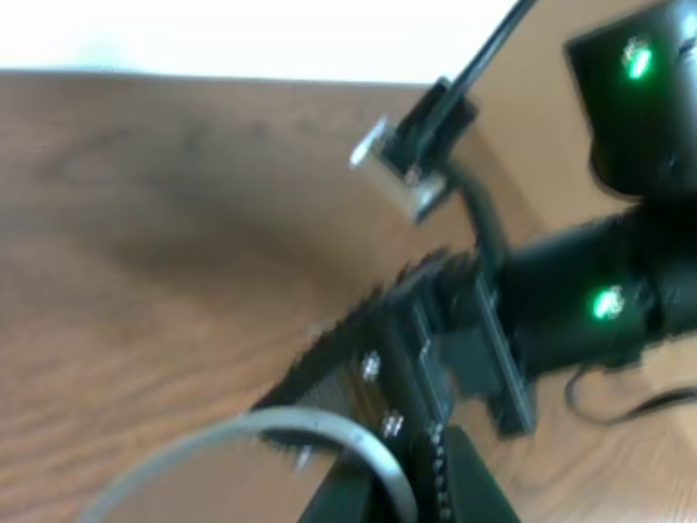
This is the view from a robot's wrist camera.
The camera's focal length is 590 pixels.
Depth check: which is nearer the camera, the spot at x=600, y=227 or the spot at x=80, y=47? The spot at x=600, y=227.
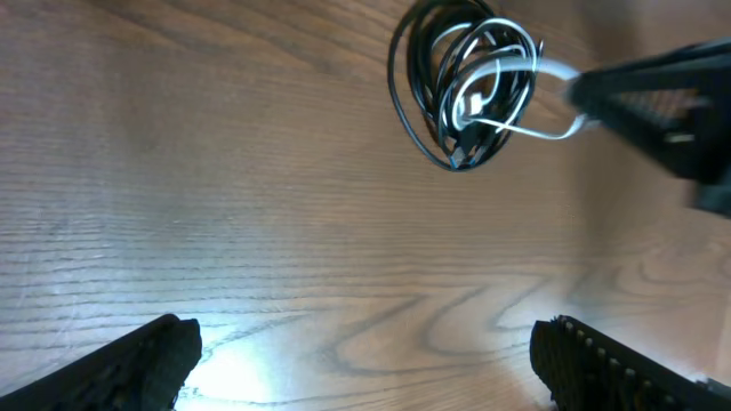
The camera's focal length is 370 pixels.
Depth check: which is nearer the camera, the spot at x=706, y=338 or the spot at x=417, y=73? The spot at x=417, y=73.
